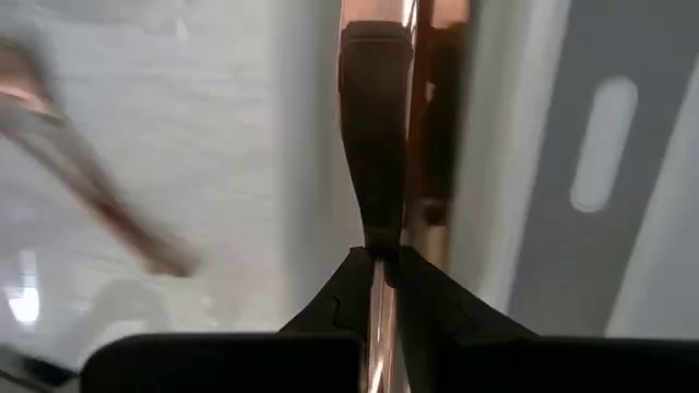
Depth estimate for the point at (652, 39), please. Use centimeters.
10.2 cm
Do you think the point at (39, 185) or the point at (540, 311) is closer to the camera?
the point at (540, 311)
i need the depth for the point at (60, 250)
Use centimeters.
22.6 cm
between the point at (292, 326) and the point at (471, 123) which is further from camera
the point at (471, 123)
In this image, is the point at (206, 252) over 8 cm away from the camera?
yes
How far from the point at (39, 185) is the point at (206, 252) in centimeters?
12.1 cm
